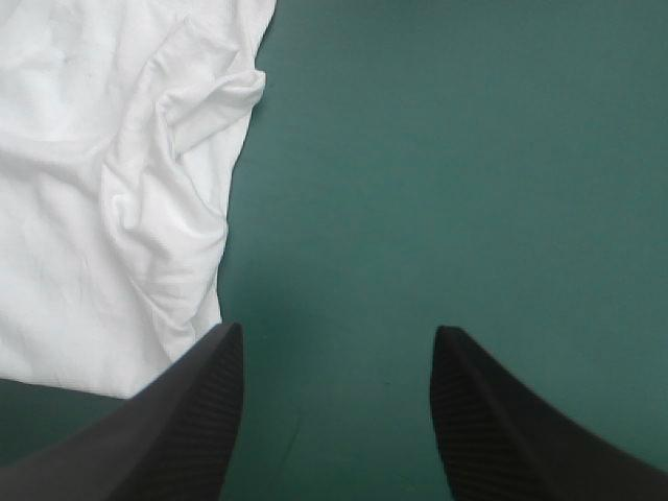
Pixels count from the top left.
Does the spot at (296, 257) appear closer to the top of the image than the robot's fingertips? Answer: Yes.
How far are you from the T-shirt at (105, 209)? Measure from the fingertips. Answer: About 22.8 centimetres.
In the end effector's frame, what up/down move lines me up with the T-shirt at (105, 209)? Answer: Down by 2.4 centimetres.
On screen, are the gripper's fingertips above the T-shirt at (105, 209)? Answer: No.
